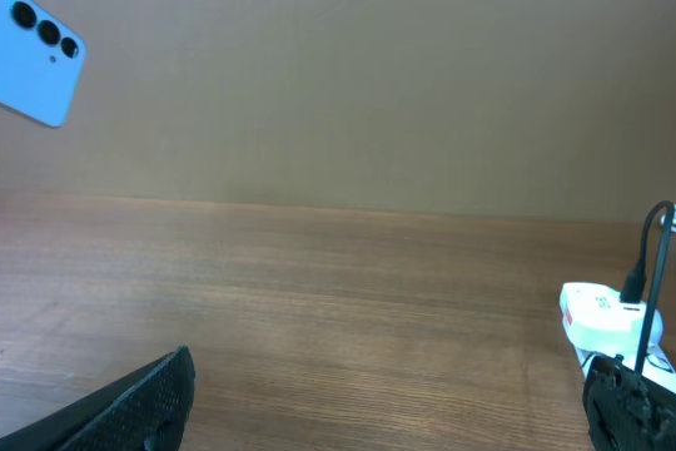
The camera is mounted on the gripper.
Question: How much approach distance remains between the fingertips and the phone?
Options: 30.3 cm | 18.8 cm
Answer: 18.8 cm

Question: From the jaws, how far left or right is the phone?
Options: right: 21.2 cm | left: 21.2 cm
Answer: left: 21.2 cm

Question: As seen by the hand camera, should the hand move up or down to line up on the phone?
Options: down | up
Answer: up

